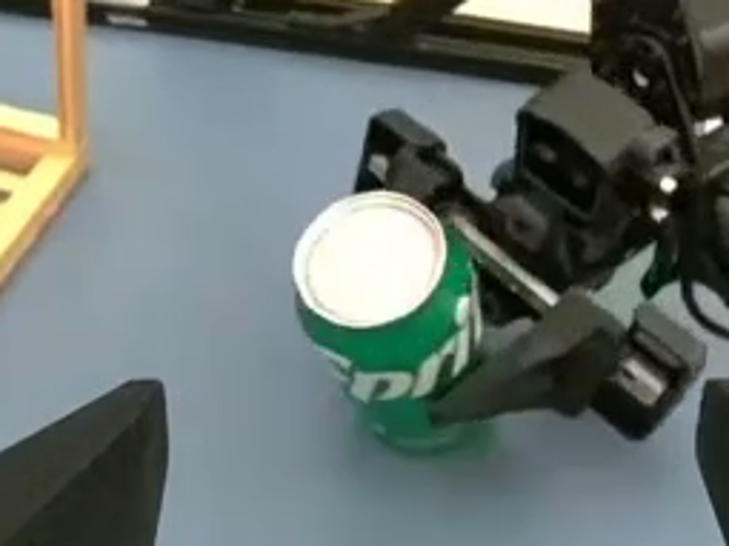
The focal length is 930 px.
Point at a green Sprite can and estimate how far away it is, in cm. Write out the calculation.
Pixel: (387, 295)
Opposite edges: (310, 335), (477, 311)
Size in the image = sqrt((477 - 310)^2 + (335 - 311)^2) = 169 px
Real size: about 6.5 cm
Distance = focal length * real size / size in the image = 930 * 6.5 / 169 = 35.8 cm
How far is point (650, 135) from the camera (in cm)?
38.1
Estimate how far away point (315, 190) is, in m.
0.55
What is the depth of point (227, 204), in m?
0.53
